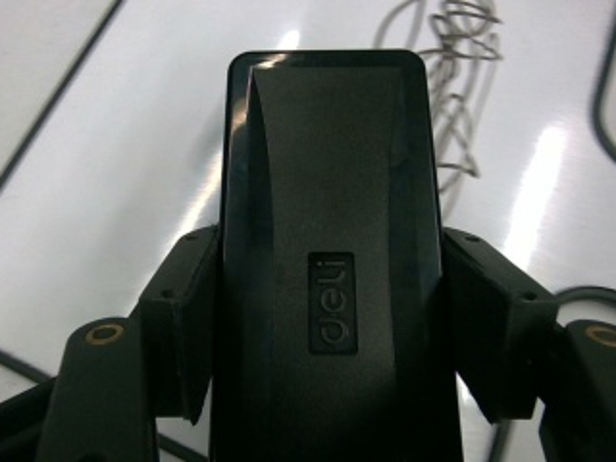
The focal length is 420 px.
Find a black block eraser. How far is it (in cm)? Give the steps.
Location: (330, 260)
Opposite edges: (222, 255), (439, 255)
Apparent span = 439 - 222 = 217 px
Actual span ≈ 4.2 cm
Depth = focal length × actual span / apparent span = 420 × 4.2 / 217 = 8.1 cm
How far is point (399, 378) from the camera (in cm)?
7.5
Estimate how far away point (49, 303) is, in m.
0.120
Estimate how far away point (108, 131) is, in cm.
13.4
